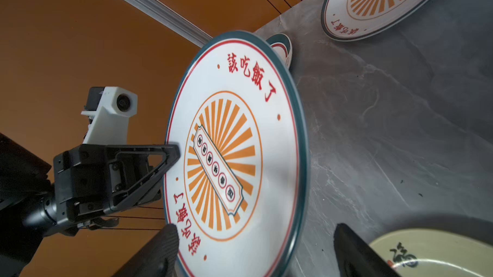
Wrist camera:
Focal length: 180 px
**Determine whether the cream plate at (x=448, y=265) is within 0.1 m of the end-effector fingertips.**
No

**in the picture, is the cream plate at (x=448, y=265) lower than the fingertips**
Yes

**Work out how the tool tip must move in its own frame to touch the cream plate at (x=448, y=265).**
0.159 m right; 0.072 m down; 0.023 m forward

